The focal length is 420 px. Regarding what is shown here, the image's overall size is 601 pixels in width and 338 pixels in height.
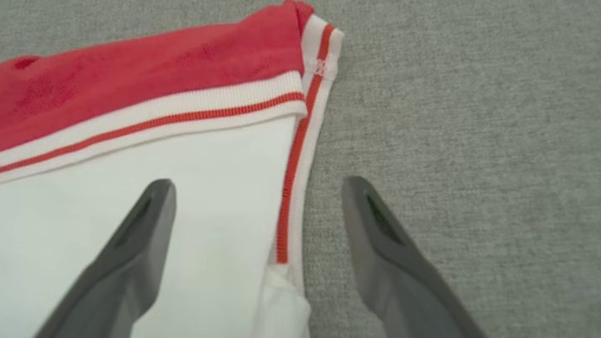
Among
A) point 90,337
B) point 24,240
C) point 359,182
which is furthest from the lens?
point 24,240

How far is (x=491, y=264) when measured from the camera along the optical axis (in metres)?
0.13

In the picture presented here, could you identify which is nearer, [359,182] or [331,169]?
[359,182]

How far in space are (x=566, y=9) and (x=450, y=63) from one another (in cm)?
5.4

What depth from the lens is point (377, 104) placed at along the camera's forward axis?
0.507ft

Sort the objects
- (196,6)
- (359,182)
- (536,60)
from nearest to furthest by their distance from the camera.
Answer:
(359,182) < (536,60) < (196,6)

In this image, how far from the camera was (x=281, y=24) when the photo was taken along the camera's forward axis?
0.15m

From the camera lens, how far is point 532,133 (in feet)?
0.48

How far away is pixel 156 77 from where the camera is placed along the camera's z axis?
15.2 cm

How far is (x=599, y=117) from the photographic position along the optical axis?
0.489ft

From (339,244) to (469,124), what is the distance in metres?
0.06

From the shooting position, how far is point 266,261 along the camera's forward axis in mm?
123

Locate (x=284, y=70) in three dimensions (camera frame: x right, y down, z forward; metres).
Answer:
(-0.006, -0.035, 0.148)

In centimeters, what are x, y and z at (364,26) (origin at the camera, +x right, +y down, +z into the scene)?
(2.6, -5.8, 17.2)

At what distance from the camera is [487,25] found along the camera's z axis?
169 mm

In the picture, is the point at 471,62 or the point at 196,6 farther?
the point at 196,6

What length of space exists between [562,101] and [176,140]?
13.3 cm

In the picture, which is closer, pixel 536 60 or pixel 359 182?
pixel 359 182

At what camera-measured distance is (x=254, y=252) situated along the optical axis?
12.4cm

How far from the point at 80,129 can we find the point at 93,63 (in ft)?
0.11

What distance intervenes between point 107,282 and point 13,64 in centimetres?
14.9

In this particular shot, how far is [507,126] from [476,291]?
0.188ft

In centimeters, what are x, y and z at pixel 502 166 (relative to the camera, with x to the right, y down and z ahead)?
(6.4, -0.1, 14.2)
